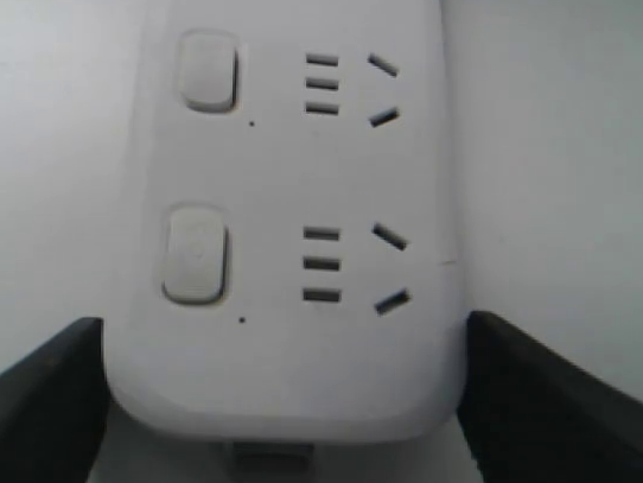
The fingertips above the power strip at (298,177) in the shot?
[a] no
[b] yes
[a]
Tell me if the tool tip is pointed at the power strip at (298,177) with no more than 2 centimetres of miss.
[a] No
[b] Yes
[a]
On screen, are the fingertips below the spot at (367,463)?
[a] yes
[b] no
[b]
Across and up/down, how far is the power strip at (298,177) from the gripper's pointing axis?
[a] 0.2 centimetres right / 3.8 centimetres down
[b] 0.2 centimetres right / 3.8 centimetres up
[b]
